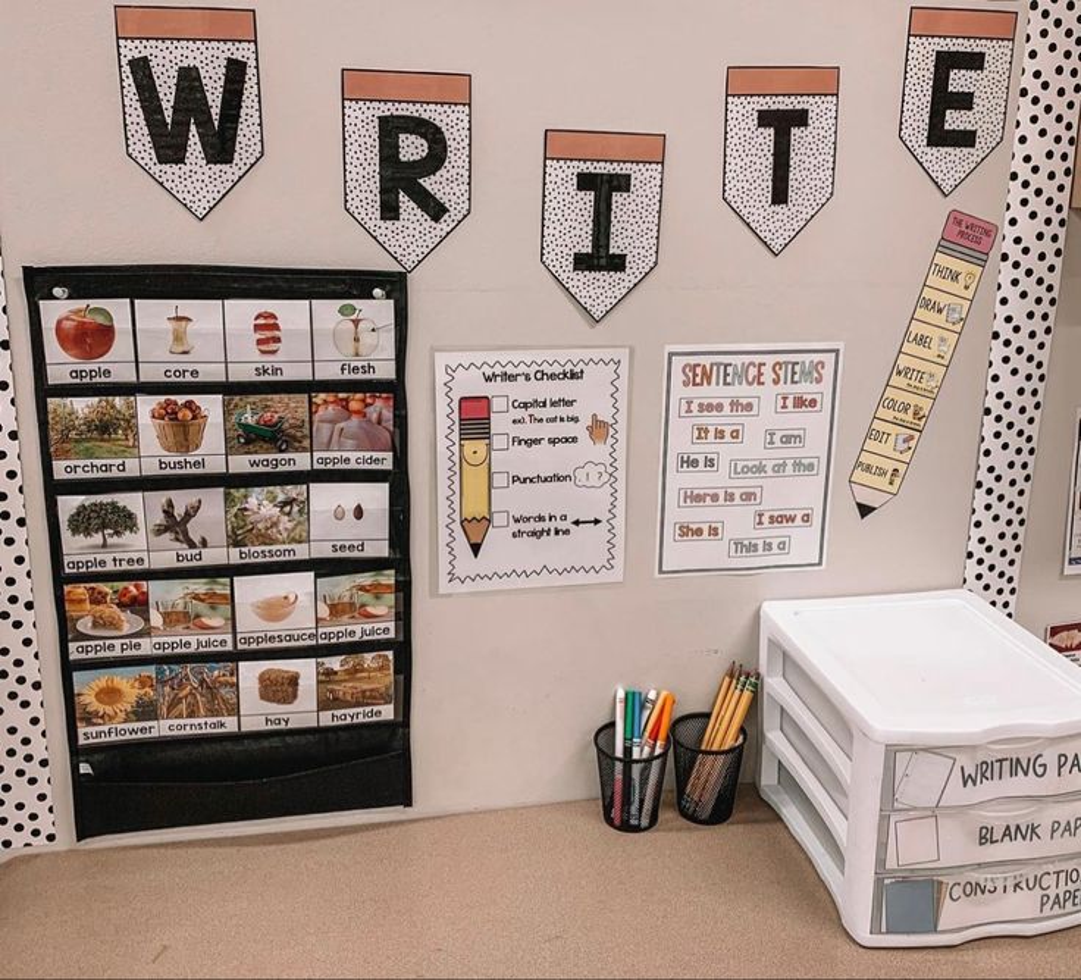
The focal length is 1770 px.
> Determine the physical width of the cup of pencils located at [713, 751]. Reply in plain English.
Something like 0.08 meters.
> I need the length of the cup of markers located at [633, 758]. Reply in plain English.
It measures roughly 0.15 meters.
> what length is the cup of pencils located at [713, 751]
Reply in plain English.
Around 0.18 meters long.
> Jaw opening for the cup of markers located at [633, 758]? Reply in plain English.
About 0.08 meters.
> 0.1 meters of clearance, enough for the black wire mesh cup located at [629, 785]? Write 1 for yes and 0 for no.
1
